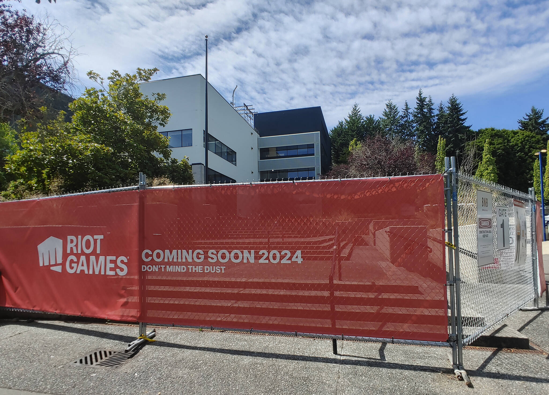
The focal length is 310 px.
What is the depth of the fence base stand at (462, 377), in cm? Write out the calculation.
Edges: (452, 364), (472, 386)
Real span ~ 30.7 cm
Apparent span = sqrt((472 - 452)**2 + (386 - 364)**2) = 30 px
Depth = focal length * real span / apparent span = 310 * 30.7 / 30 = 317.2 cm
